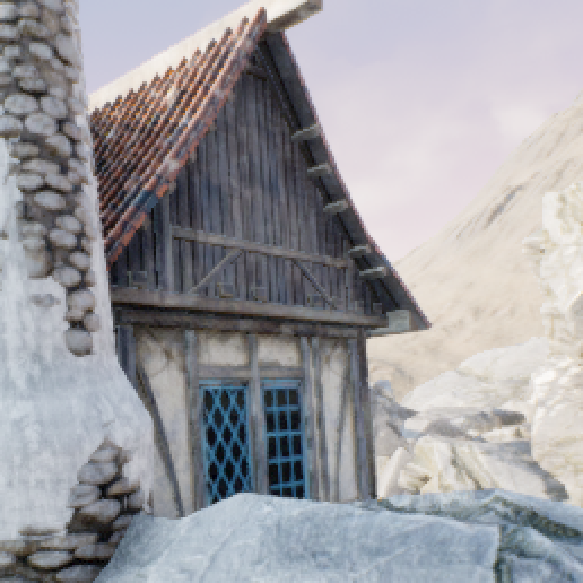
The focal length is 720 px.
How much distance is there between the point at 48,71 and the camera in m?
4.78

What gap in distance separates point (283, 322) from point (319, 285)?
2.11ft

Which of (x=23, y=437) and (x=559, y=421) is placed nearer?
(x=23, y=437)

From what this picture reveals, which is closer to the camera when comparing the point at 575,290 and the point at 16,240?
the point at 16,240

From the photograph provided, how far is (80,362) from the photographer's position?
14.7ft

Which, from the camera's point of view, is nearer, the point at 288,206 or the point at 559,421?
the point at 288,206

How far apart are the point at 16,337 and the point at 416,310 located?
5362 millimetres

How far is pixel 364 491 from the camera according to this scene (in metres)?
8.22

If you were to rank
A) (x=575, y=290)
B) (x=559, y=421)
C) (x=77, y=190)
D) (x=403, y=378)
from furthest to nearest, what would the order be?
(x=403, y=378), (x=575, y=290), (x=559, y=421), (x=77, y=190)

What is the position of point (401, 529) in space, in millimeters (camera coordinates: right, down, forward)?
(539, 1242, 3863)

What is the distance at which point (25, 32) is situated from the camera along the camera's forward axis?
4.74m

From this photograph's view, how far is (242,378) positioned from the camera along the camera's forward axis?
22.4 ft

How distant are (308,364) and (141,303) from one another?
2.55m

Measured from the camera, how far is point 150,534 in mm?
4237

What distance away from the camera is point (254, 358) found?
699 centimetres

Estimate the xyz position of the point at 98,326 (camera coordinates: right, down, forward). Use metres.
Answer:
(-1.30, 0.23, 4.69)

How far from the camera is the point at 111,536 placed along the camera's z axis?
4171 mm

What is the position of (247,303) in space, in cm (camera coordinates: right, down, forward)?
(-44, 13, 675)

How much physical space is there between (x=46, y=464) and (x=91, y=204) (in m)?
1.86

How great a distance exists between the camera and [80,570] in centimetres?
397

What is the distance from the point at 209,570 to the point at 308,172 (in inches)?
197

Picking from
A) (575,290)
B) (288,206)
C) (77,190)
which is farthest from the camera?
(575,290)

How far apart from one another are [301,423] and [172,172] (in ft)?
10.0
